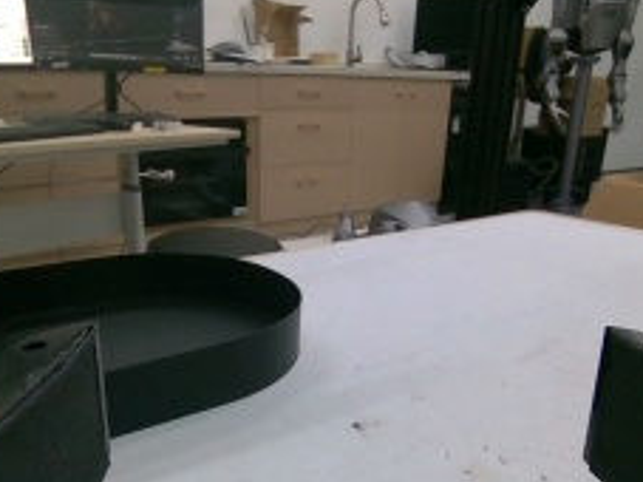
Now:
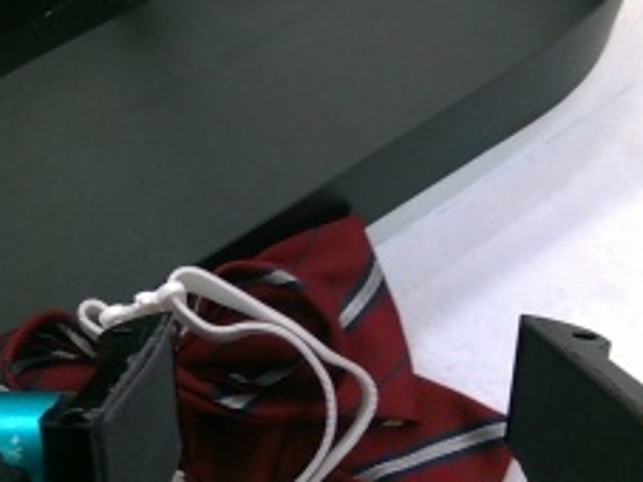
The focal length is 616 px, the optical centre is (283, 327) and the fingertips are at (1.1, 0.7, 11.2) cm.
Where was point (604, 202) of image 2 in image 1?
[258, 441]
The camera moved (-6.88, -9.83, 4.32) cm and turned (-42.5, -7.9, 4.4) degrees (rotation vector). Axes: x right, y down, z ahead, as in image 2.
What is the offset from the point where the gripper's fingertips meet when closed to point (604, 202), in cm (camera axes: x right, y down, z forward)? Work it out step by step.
In image 1: (258, 441)
Lens distortion: small
Without the rotation = (258, 441) rotated by (42.5, 7.9, -4.4) degrees = (340, -61)
Shift in x = 340 - 604 = -264 px
Pixels from centre = 340 - 283 = 57 px
Depth = (focal length · move right - pixels from centre · move ahead) / shift = (616 · (-6.88) - 57 · 4.32) / (-264) = (-4238.08 - 246.24) / (-264) = -4484.32 / (-264) = 17.0 cm
Right of the camera = (x - centre x) · depth / focal length = (604 - 283) · 17.0 / 616 = 8.9 cm
Down from the camera = (y - centre y) · depth / focal length = (202 - 327) · 17.0 / 616 = -3.4 cm
Offset = (right, down, depth) - fingertips = (8.9, -3.4, 17.0) - (1.1, 0.7, 11.2) = (7.8, -4.1, 5.8) cm
Is that point where the fingertips would close? no
